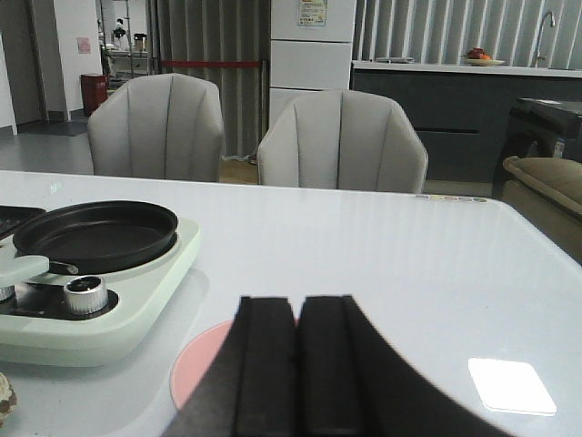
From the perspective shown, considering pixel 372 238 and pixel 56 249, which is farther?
pixel 372 238

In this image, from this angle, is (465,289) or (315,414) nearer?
(315,414)

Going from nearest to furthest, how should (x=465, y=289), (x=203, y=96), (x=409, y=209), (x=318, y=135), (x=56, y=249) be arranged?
1. (x=56, y=249)
2. (x=465, y=289)
3. (x=409, y=209)
4. (x=318, y=135)
5. (x=203, y=96)

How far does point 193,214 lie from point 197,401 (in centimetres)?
70.7

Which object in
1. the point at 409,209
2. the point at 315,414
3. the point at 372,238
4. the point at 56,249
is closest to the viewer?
the point at 315,414

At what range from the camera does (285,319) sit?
0.343 feet

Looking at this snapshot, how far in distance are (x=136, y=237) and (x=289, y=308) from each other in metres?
0.460

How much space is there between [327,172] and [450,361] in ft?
3.164

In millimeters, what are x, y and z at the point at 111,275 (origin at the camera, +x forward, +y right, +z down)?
(433, -170, 65)

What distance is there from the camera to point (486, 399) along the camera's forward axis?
38.0 centimetres

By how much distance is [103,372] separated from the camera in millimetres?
392

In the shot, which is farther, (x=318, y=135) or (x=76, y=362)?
(x=318, y=135)

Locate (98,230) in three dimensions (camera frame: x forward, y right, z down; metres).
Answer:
(0.548, -0.231, 0.028)

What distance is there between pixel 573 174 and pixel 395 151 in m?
0.586

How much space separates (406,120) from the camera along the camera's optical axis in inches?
50.76

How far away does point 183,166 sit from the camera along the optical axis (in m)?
1.636

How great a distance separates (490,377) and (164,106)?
4.864 ft

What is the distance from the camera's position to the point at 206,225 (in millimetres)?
726

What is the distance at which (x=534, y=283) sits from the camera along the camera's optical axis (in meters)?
0.575

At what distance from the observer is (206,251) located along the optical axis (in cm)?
62.9

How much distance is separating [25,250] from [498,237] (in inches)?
25.87

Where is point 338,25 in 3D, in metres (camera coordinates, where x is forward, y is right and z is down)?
(3.038, 0.339, -1.226)

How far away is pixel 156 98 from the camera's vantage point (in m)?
1.634
